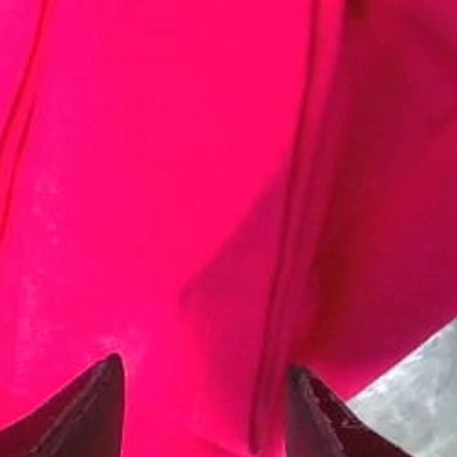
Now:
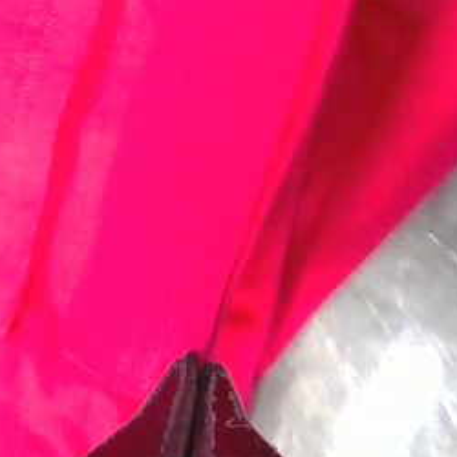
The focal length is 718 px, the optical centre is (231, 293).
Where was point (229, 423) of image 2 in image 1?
on the gripper
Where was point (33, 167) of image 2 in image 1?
out of view
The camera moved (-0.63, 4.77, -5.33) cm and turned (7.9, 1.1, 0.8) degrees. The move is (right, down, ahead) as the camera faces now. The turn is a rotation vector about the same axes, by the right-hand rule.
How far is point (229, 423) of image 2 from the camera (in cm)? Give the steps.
Match in image 1: it moves with the camera, so can't triangulate
Estimated depth ≈ 10.6 cm
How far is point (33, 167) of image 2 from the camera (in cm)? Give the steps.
Match in image 1: out of view, so can't triangulate
Estimated depth ≈ 23.4 cm
